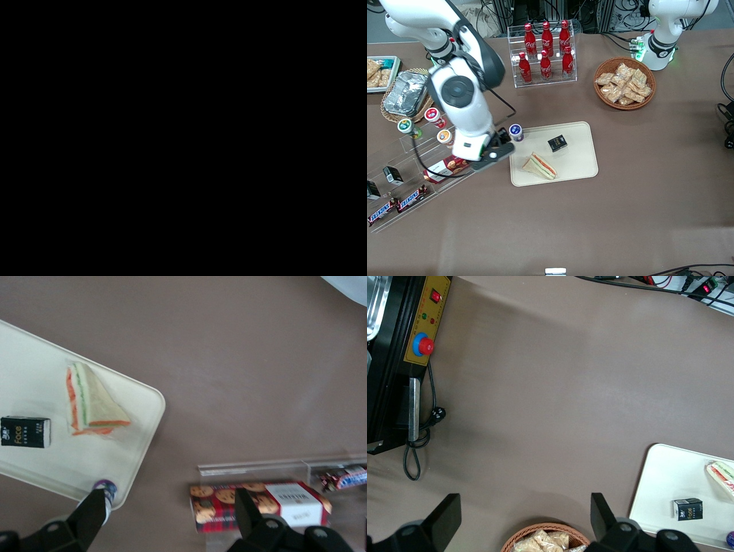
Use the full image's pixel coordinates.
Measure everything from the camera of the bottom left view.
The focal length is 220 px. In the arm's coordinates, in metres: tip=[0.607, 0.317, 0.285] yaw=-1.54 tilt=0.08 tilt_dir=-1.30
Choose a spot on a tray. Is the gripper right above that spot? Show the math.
Tray: at (40, 460)
Where the gripper would land: (169, 425)
Offset right in the picture: about -0.259 m
Offset up in the picture: about -0.061 m
Picture right, in the arm's axes = (cos(yaw), sin(yaw)) = (cos(-1.54), sin(-1.54)) = (0.031, -1.000)
Picture up, in the arm's axes = (-sin(yaw), cos(yaw)) = (1.000, 0.031)
Move = offset right * picture right + offset up * picture up = -0.259 * (0.031, -1.000) + (-0.061) * (1.000, 0.031) = (-0.069, 0.257) m
Target = tip + move = (0.607, 0.317) + (-0.069, 0.257) = (0.538, 0.574) m
Length of the move = sqrt((-0.069)^2 + 0.257^2) = 0.266 m
Lined up (within 0.02 m)? 0.266 >= 0.02, so no
